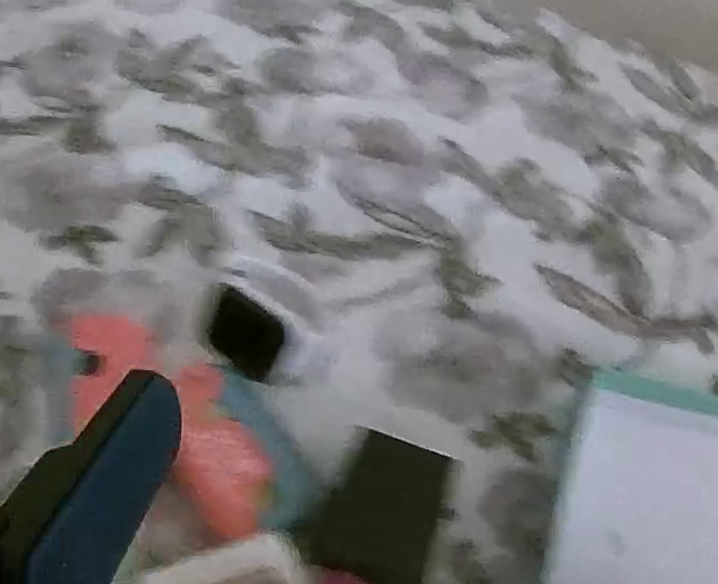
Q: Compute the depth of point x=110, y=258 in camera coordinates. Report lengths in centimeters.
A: 29.9
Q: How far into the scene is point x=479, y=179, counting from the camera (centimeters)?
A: 33.4
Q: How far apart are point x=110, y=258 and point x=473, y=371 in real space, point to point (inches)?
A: 6.8
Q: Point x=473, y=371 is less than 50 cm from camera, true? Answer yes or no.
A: Yes.
